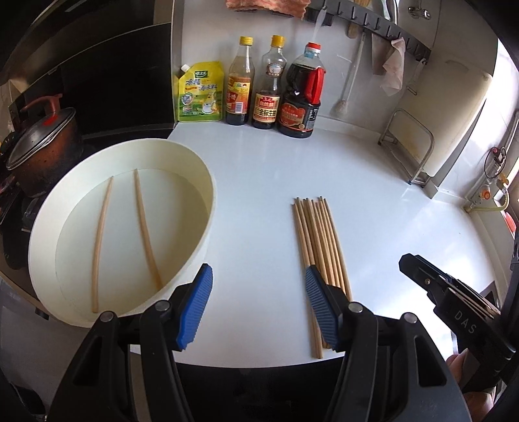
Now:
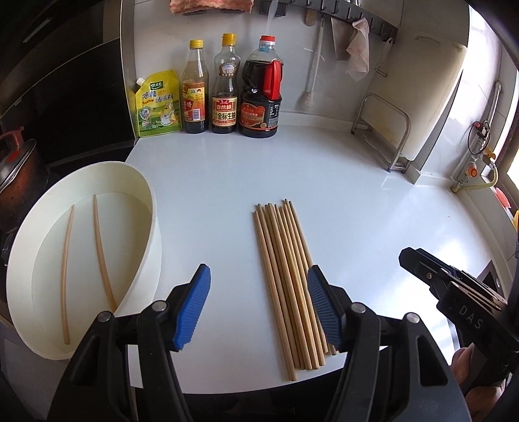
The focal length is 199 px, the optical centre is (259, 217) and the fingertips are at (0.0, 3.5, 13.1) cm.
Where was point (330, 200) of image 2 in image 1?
[358, 203]
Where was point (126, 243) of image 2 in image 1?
[173, 218]
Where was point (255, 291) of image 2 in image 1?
[291, 275]
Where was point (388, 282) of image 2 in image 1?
[401, 285]
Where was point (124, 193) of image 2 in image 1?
[170, 171]
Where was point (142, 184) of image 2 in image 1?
[195, 164]
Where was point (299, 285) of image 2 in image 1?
[331, 272]
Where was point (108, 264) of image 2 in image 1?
[152, 236]
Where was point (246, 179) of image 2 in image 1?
[285, 174]
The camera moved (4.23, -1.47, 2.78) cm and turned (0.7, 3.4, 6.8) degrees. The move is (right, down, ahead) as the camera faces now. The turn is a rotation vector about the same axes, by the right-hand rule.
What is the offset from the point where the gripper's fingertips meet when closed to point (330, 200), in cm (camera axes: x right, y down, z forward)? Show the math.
In image 1: (358, 203)
Lens distortion: too large to triangulate
Estimated depth ≈ 34.2 cm
Right of the camera ≈ 12.9 cm
Down from the camera ≈ -3.1 cm
Offset = (right, down, depth) − fingertips = (12.9, -3.1, 34.2) − (0.0, 3.5, 13.1) = (12.9, -6.6, 21.1) cm
If I closed now, would that point be between the fingertips? no
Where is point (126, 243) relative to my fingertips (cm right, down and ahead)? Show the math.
In image 1: (173, 218)
Lens distortion: too large to triangulate
Estimated depth ≈ 21.6 cm
Right of the camera ≈ -17.3 cm
Down from the camera ≈ 3.4 cm
Offset = (right, down, depth) − fingertips = (-17.3, 3.4, 21.6) − (0.0, 3.5, 13.1) = (-17.3, -0.1, 8.5) cm
If I closed now, would that point be between the fingertips? no
